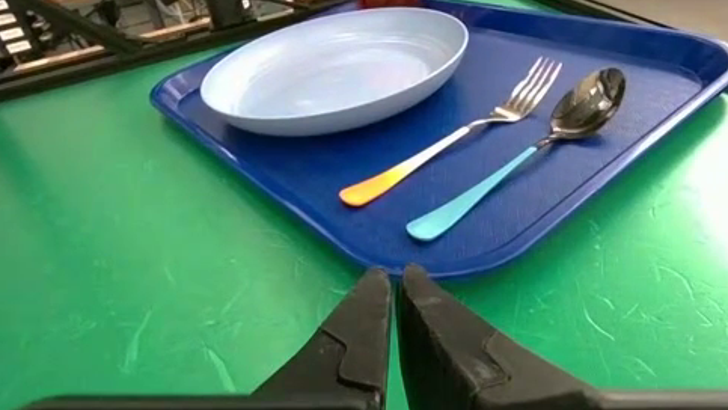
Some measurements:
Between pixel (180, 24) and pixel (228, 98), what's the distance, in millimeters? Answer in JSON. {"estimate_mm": 309}
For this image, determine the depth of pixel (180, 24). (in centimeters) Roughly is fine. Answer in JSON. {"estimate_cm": 69}
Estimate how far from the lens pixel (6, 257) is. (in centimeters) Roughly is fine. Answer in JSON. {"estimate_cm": 36}
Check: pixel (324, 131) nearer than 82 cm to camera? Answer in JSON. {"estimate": true}
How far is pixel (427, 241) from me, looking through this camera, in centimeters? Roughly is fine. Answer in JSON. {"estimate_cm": 29}
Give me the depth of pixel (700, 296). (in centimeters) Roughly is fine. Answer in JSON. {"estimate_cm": 23}
